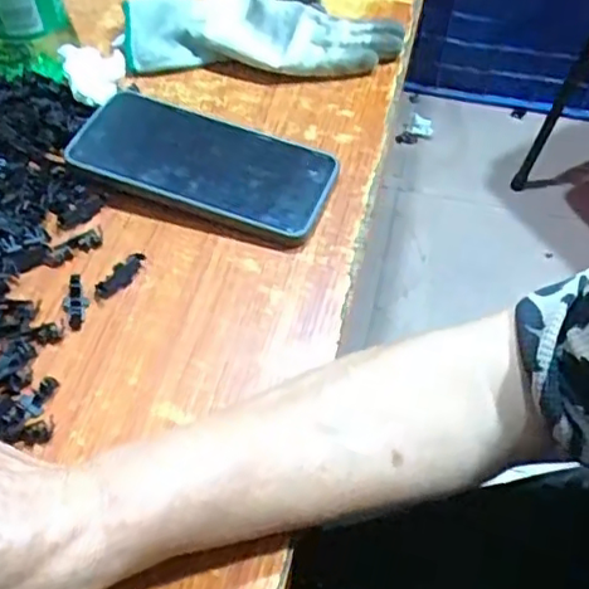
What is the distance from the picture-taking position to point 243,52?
0.54m

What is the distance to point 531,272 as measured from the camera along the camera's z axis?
123.1 centimetres

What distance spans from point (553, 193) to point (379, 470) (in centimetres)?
121.7

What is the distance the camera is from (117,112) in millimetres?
472

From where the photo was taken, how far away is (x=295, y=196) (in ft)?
1.46

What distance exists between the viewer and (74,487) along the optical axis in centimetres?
28.7

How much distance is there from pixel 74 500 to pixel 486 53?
4.636ft

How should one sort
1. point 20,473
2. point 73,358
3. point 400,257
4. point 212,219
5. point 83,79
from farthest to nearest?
point 400,257
point 83,79
point 212,219
point 73,358
point 20,473

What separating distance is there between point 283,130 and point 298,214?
9.7 cm

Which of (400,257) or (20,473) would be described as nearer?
(20,473)

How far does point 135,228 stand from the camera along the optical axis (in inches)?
17.49

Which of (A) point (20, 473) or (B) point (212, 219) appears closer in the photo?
(A) point (20, 473)

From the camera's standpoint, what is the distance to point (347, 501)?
12.24 inches

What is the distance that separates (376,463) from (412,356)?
53 millimetres

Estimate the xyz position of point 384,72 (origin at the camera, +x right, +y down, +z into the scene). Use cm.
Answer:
(6.9, -16.9, 54.4)

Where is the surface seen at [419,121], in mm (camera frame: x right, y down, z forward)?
(262, -362, 1498)

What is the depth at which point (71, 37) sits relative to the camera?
1.666ft

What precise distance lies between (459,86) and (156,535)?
4.696ft

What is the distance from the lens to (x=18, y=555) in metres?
0.26

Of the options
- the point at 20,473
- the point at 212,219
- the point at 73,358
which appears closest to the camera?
the point at 20,473

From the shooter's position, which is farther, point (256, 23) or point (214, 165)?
point (256, 23)

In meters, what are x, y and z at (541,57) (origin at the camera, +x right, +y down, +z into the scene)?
(0.510, -0.489, 1.474)

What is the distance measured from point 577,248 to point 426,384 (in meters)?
1.21
